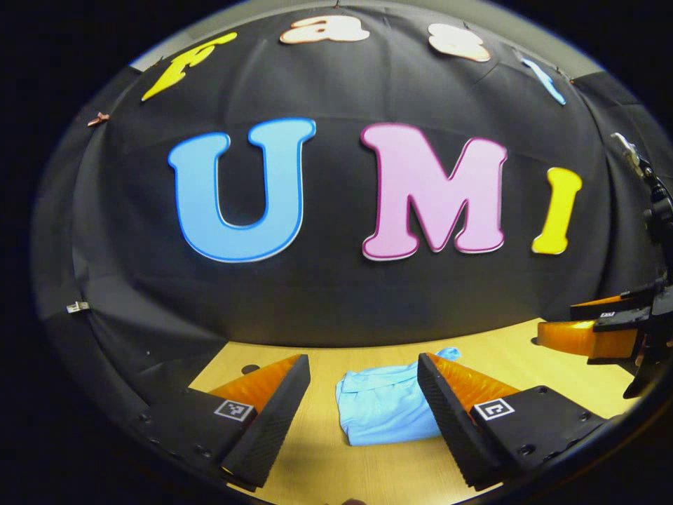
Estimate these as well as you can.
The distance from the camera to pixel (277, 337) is 54.9 centimeters.
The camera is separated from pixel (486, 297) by 47.6 centimeters.
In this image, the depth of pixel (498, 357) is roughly 41.4 centimeters.
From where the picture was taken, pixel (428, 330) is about 51.8 centimeters away.
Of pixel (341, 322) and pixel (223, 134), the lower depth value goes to pixel (223, 134).
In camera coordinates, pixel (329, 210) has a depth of 41.5 centimeters.
